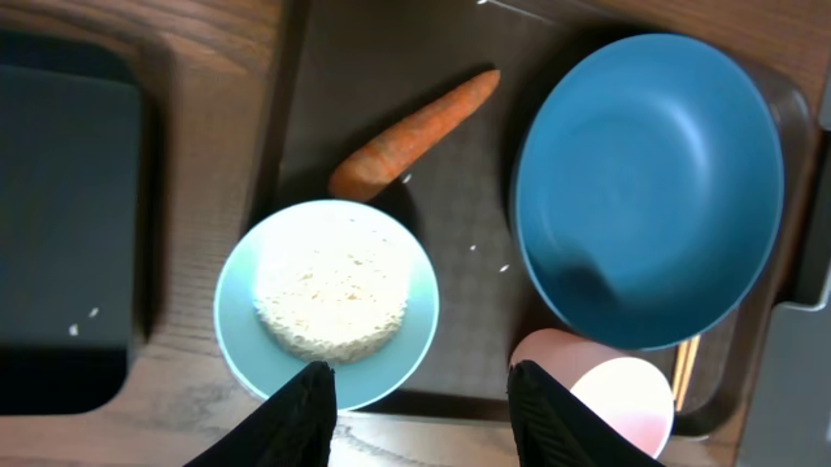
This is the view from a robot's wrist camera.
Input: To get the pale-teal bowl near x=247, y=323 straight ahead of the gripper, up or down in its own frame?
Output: down
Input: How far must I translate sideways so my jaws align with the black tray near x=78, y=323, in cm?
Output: left 19.9 centimetres
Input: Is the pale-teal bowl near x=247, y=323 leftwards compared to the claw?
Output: yes
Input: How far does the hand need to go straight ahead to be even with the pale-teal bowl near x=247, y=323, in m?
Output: roughly 0.126 metres
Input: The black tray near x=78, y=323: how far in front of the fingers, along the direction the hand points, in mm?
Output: roughly 125 millimetres
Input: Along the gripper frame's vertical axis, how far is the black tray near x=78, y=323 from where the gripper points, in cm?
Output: down 8.3 centimetres
